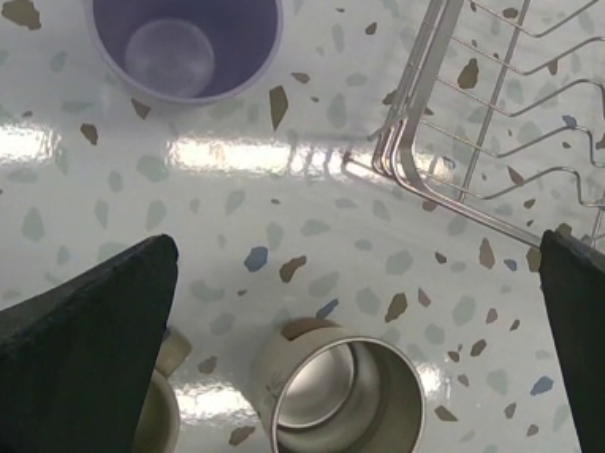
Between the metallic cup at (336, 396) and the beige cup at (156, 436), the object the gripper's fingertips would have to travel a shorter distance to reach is the beige cup.
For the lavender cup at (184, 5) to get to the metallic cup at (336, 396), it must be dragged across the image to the right.
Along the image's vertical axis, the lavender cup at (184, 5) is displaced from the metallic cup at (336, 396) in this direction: up.
